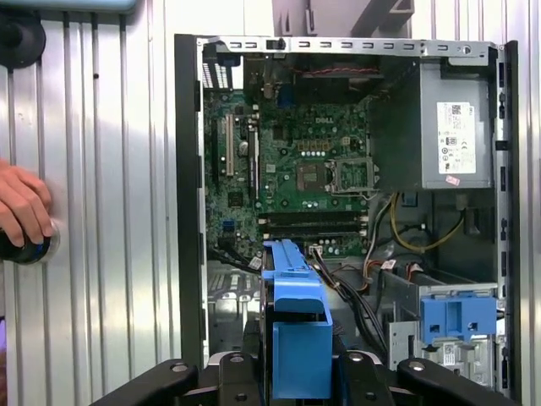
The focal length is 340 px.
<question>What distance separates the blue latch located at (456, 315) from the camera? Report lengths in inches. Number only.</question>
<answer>14.1</answer>
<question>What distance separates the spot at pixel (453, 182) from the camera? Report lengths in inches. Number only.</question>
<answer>14.3</answer>
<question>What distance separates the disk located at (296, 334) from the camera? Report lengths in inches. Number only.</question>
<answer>4.6</answer>
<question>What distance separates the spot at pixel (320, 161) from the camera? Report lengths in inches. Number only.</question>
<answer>19.5</answer>
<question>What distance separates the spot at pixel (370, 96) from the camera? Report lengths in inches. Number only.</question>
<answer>18.9</answer>
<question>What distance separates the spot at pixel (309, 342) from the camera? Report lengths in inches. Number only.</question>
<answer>4.6</answer>
